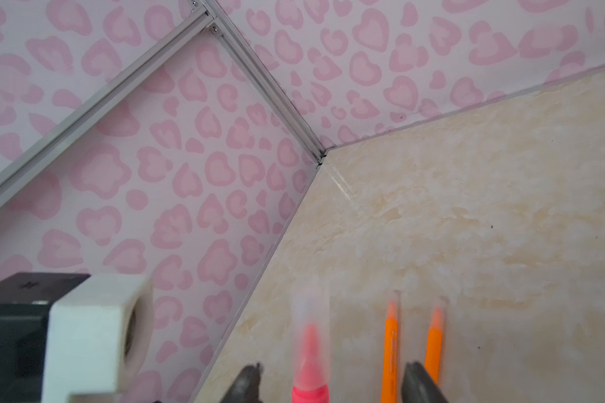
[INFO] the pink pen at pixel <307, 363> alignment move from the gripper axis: Left 0.01 m and down 0.02 m
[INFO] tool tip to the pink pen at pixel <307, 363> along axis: 0.02 m
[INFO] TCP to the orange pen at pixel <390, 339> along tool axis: 0.21 m
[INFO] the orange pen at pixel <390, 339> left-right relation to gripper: Right
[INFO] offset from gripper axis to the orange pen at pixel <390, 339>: Right 0.08 m and down 0.22 m
